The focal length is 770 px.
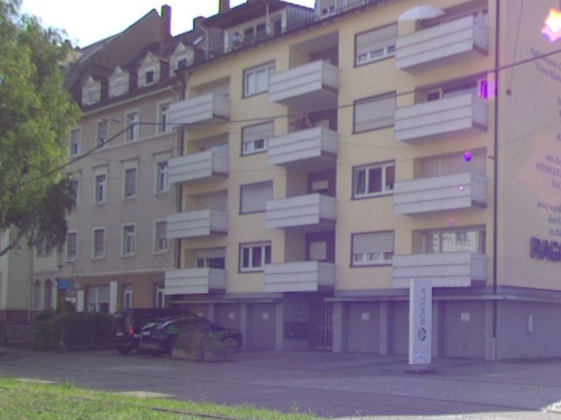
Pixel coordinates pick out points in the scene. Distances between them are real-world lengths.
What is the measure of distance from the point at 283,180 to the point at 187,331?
8887 millimetres

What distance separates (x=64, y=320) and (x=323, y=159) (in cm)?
1464

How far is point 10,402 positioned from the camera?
1453cm

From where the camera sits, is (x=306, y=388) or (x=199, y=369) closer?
(x=306, y=388)

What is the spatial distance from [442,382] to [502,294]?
7372mm

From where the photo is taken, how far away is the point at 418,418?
13.0m

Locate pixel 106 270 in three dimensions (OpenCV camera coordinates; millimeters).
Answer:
(-9973, 3548, 47699)

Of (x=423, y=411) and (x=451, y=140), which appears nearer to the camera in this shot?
(x=423, y=411)

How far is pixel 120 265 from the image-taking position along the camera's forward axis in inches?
1829

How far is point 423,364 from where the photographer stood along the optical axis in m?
23.0

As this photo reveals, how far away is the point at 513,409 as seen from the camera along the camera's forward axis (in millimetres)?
14808

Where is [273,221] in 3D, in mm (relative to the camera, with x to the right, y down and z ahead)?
(-228, 500, 35099)

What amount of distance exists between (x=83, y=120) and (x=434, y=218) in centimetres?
2828

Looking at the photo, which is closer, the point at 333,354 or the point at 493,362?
the point at 493,362

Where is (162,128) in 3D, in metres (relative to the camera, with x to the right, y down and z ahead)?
(-6.29, -4.32, 45.41)

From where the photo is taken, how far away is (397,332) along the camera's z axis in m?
30.5

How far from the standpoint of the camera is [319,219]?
3303cm

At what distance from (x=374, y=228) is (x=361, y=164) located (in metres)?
2.84

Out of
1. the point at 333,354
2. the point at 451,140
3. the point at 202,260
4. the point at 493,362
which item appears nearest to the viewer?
the point at 493,362

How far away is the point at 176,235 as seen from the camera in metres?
40.8

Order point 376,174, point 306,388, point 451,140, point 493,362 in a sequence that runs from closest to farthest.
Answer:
point 306,388, point 493,362, point 451,140, point 376,174

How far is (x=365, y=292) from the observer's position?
31.7 m

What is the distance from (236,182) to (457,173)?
1305cm
